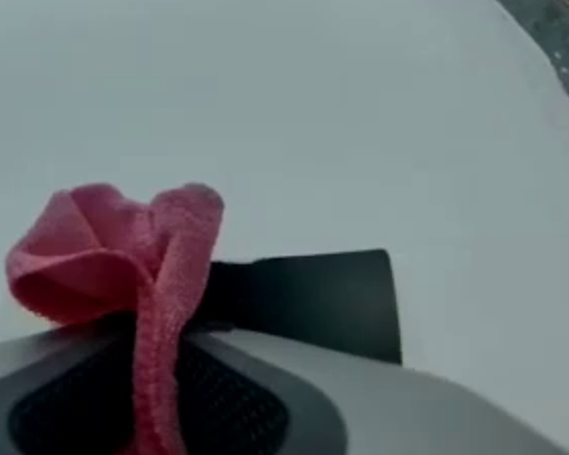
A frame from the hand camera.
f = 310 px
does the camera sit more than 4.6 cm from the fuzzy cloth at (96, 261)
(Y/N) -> Y
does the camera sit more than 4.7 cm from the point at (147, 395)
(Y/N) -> Y
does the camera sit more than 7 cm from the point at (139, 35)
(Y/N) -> Y
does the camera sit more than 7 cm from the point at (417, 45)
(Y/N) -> Y
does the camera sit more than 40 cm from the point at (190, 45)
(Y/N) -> N
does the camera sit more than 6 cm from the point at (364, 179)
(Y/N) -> Y
